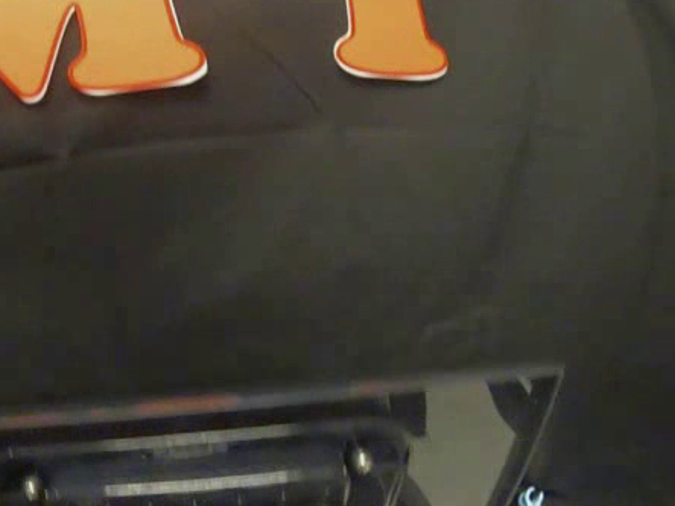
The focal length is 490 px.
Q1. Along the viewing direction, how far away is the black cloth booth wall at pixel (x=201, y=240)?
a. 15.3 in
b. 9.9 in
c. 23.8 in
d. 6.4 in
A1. c

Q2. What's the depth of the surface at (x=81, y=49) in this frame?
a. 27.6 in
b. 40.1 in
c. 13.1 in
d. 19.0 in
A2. d

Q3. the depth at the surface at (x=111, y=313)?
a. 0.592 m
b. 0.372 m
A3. a

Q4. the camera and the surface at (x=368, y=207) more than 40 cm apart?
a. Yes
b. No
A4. a

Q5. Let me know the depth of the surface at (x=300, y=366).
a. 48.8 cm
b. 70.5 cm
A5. b

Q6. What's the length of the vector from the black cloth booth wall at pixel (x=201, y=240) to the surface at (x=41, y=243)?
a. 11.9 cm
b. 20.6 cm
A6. b

